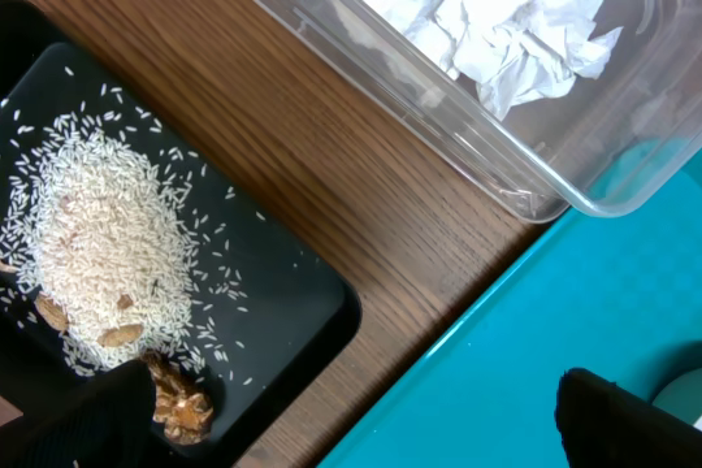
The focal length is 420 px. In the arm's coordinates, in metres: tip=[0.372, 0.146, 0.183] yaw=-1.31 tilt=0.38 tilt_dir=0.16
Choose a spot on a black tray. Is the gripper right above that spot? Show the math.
Black tray: at (8, 56)
Where the gripper would land: (345, 263)
Gap right in the image ≈ -0.202 m
Gap up in the image ≈ 0.127 m
Image right, in the arm's axes = (cos(yaw), sin(yaw)) = (cos(-1.31), sin(-1.31)) = (0.258, -0.966)
Image up, in the arm's axes = (-sin(yaw), cos(yaw)) = (0.966, 0.258)
Move = gap right · image right + gap up · image up = -0.202 · (0.258, -0.966) + 0.127 · (0.966, 0.258) = (0.071, 0.228) m
Target = tip + move = (0.372, 0.146) + (0.071, 0.228) = (0.443, 0.374) m
Length of the move = √(0.071² + 0.228²) = 0.239 m
Lined up (within 0.02 m)? 0.239 ≥ 0.02, so no
